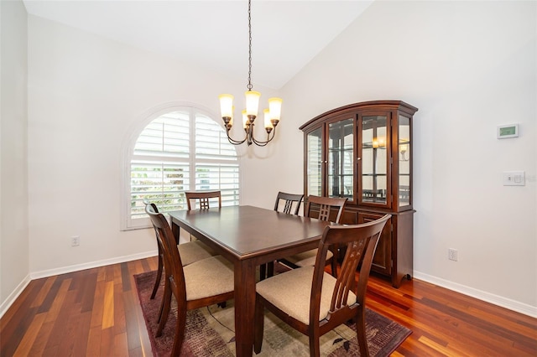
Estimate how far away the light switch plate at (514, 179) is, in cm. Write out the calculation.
Endpoints: (503, 178), (525, 178)
Physical size ≈ 19.3 cm
Size in pixels = 525 − 503 = 22 px
Focal length ≈ 230 px
Distance from the camera = focal length × physical size / size in pixels = 230 × 19.3 / 22 = 201.8 cm
